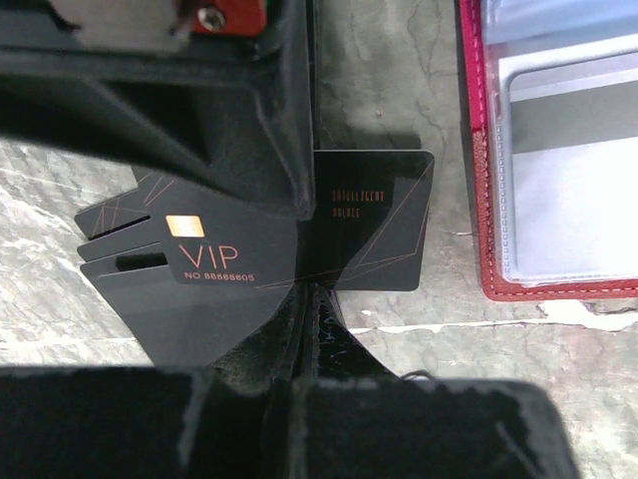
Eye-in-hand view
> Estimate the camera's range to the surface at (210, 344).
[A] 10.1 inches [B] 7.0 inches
[B]
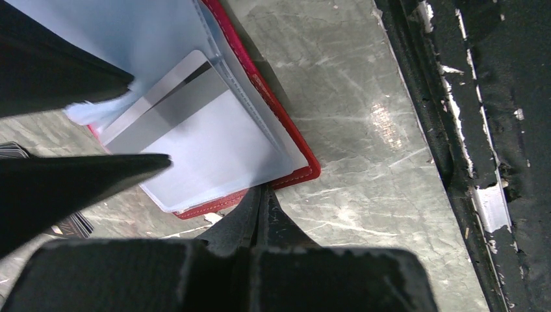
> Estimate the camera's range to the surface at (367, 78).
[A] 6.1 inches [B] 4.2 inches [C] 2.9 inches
[B]
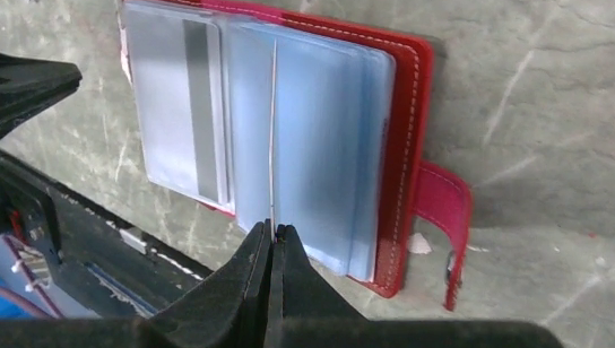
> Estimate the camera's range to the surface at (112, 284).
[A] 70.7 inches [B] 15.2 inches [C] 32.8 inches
[B]
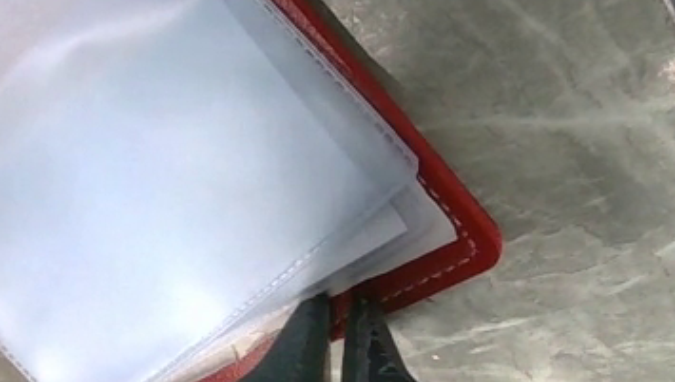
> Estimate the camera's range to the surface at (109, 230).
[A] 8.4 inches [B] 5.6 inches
[B]
